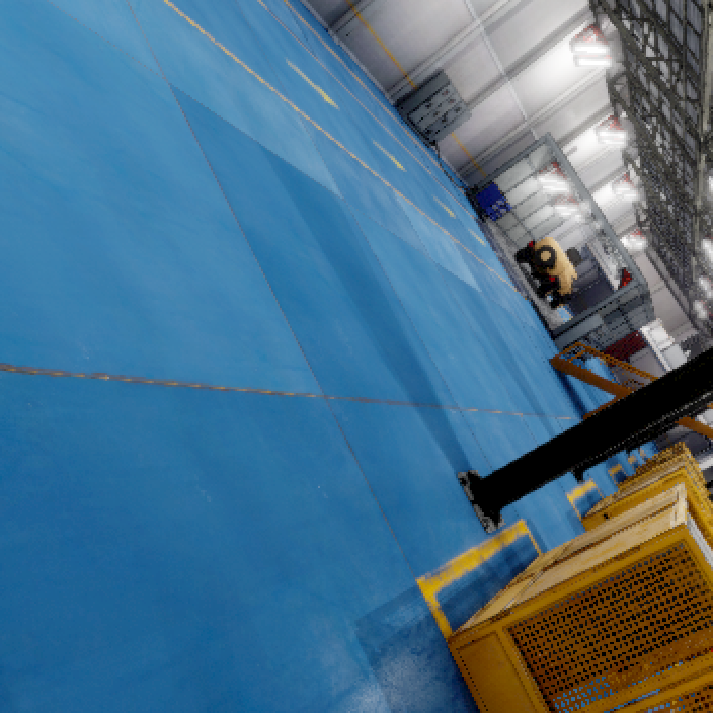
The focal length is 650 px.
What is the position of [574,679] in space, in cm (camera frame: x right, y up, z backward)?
(178, -263, -490)

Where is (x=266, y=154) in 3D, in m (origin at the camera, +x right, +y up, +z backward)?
(-1.11, 2.62, -8.98)

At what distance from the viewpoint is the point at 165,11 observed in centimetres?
889

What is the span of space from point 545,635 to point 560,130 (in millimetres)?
31405

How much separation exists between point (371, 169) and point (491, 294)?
254 inches

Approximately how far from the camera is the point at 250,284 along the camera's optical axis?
6346mm

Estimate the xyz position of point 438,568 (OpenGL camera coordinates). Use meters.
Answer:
(0.82, -2.07, -6.11)

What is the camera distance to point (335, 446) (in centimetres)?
585

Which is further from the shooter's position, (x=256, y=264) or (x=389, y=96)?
(x=389, y=96)

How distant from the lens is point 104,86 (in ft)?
20.6

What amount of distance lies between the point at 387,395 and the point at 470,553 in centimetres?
204

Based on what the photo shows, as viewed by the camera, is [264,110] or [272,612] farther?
[264,110]

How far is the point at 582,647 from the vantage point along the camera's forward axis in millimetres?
4902

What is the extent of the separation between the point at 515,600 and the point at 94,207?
474cm

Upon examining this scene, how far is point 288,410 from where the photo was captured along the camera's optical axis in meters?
5.56

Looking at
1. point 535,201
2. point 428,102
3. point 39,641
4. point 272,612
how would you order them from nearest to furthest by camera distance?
point 39,641 → point 272,612 → point 428,102 → point 535,201

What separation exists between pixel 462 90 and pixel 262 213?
69.6 ft

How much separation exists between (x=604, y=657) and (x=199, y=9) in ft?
33.3

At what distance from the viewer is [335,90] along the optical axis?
1621 cm

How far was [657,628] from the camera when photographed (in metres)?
4.66

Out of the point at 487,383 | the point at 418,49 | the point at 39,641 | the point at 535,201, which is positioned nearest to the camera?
the point at 39,641

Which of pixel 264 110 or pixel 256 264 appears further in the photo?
pixel 264 110

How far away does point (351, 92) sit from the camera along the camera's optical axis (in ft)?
59.7
